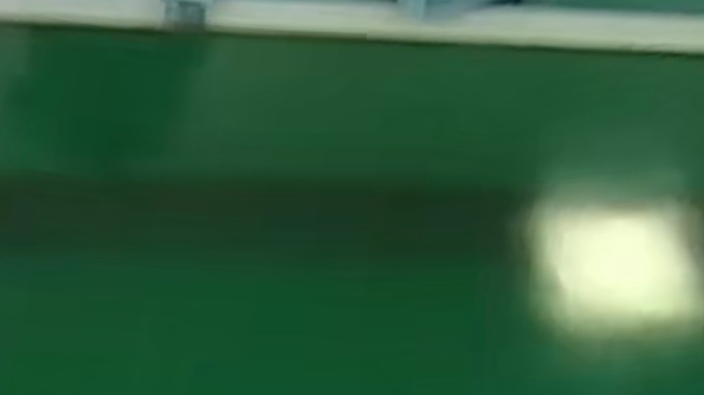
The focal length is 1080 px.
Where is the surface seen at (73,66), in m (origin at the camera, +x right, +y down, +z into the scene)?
(-0.234, -0.110, 0.916)

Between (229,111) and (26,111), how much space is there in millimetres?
170

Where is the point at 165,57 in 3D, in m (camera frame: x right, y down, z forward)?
(-0.158, -0.118, 0.921)

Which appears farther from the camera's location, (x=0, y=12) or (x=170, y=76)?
(x=170, y=76)

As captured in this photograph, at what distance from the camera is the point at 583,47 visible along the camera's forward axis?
2.576 feet

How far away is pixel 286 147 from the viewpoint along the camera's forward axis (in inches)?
36.09

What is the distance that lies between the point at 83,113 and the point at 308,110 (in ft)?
0.63

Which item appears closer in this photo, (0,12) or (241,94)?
(0,12)

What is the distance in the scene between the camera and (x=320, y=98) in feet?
2.97

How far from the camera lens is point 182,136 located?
0.93 metres

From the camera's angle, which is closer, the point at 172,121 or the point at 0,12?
the point at 0,12

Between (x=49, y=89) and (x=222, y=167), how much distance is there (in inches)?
6.23

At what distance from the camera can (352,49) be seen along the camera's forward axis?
2.945 ft

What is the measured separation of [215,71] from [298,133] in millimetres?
89

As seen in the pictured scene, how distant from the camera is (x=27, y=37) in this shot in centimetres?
90.1

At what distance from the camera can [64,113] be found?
925 mm

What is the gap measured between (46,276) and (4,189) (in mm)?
82

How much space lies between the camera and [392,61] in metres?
0.88

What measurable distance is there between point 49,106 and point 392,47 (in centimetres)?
29.4

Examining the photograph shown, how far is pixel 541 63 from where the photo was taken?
822 mm

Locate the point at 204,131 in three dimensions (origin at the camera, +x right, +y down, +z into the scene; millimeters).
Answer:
(-126, -56, 926)
